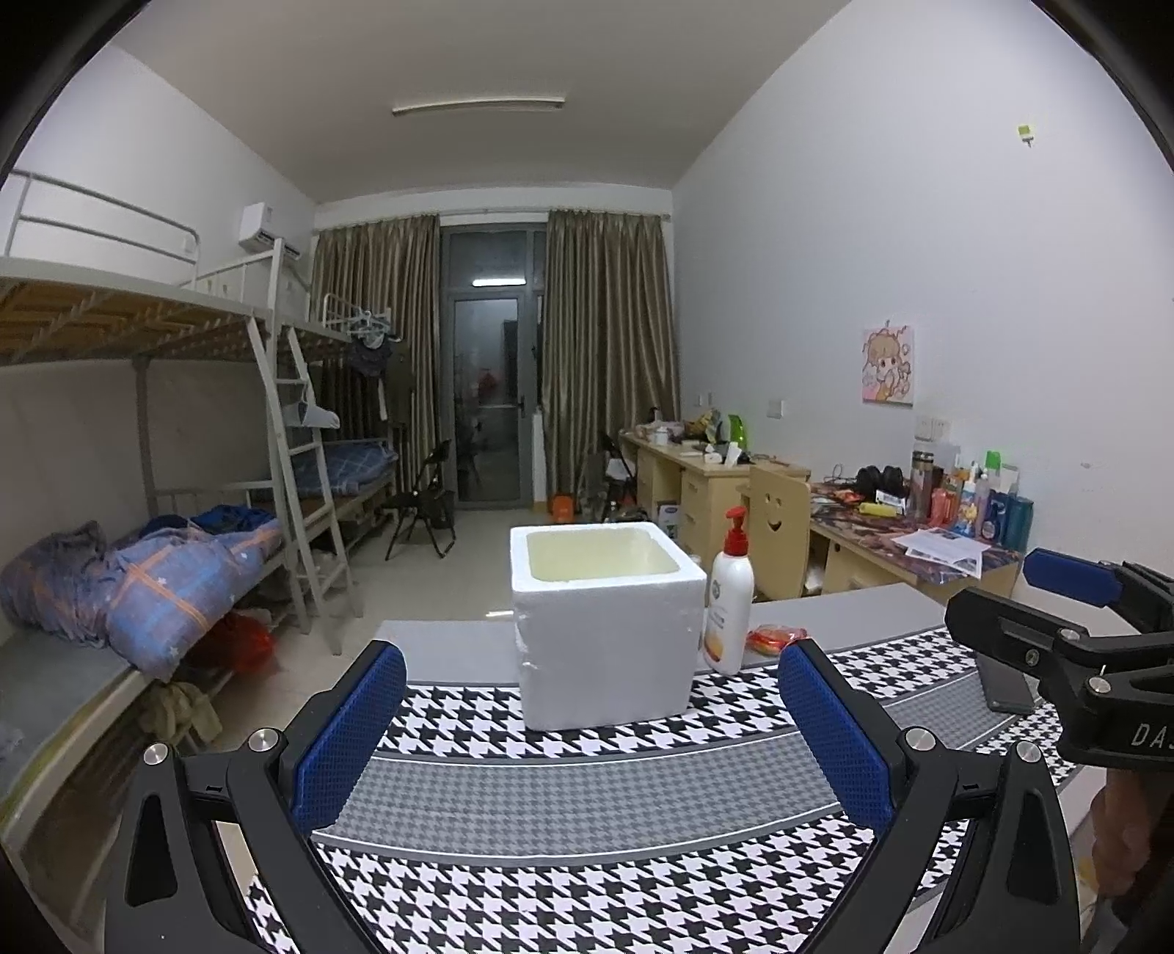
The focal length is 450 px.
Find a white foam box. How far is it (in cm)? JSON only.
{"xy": [609, 601], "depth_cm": 38.0}
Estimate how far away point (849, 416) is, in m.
1.710
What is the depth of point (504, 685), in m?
0.485
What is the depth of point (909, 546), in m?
0.916
